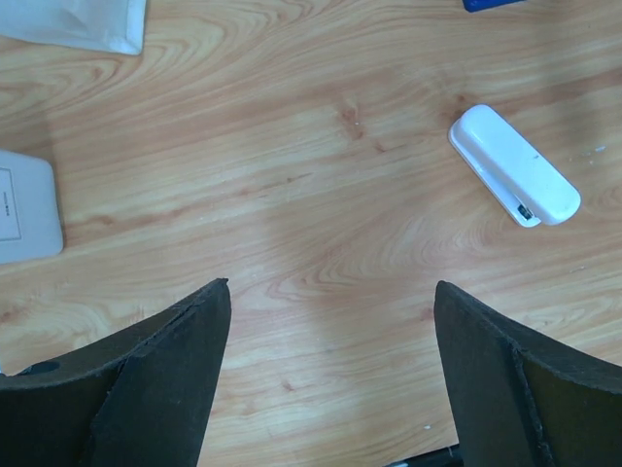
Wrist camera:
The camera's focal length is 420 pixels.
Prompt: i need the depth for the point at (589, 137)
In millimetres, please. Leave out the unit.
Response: 336

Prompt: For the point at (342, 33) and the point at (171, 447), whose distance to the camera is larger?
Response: point at (342, 33)

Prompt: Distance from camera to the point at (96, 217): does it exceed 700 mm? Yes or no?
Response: no

